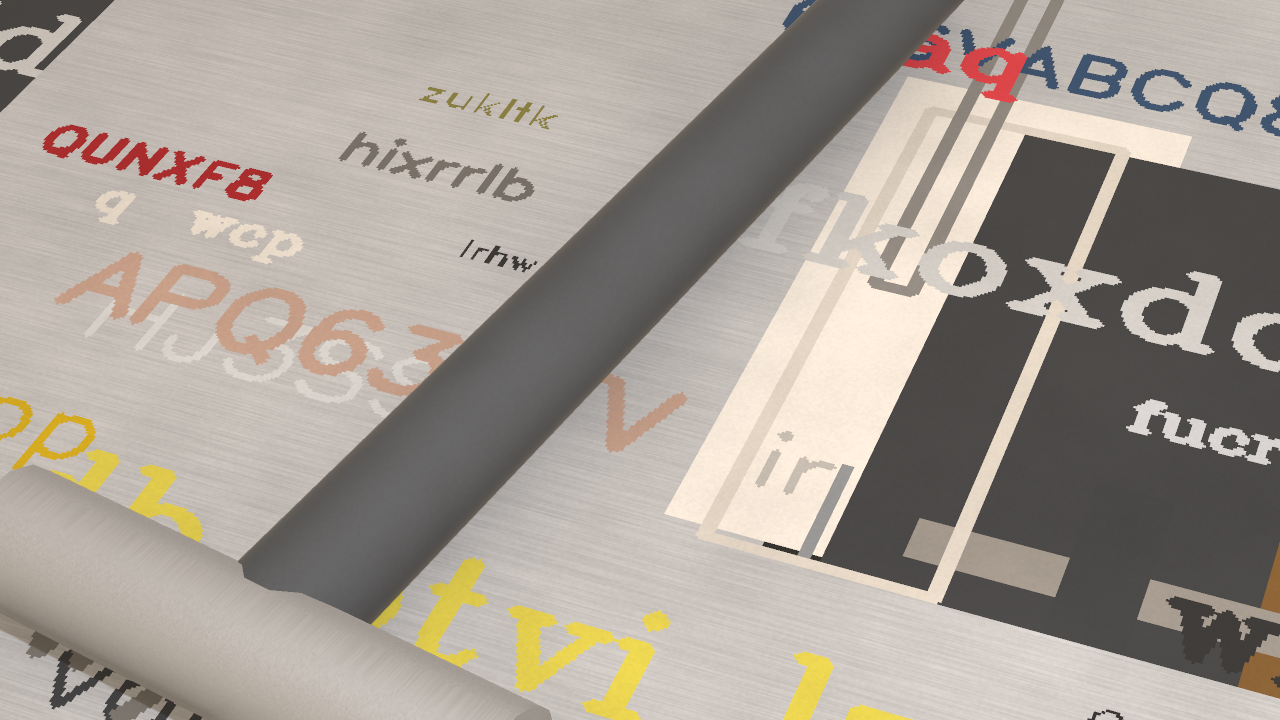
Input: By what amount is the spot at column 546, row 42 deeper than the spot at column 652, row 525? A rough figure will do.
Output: 123 millimetres, approximately.
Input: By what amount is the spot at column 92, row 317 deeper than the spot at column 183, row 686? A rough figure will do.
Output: 97 millimetres, approximately.
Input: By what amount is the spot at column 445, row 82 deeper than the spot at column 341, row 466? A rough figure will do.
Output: 132 millimetres, approximately.
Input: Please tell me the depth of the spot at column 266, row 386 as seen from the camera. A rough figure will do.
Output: 498 millimetres from the camera.
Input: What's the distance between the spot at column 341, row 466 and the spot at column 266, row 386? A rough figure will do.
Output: About 58 millimetres apart.
